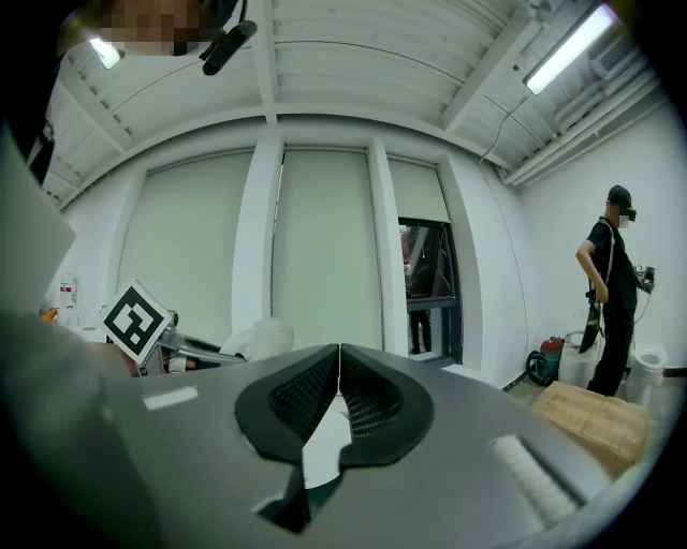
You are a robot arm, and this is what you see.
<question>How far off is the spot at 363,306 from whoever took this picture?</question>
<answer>1.154 m</answer>
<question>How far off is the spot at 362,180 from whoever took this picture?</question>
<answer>1.349 m</answer>
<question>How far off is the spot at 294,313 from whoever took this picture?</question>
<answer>1.085 m</answer>
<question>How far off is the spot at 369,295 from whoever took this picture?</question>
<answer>1.174 m</answer>
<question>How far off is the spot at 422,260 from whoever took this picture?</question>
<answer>1.640 m</answer>
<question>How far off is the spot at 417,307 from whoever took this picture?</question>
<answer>1.317 m</answer>
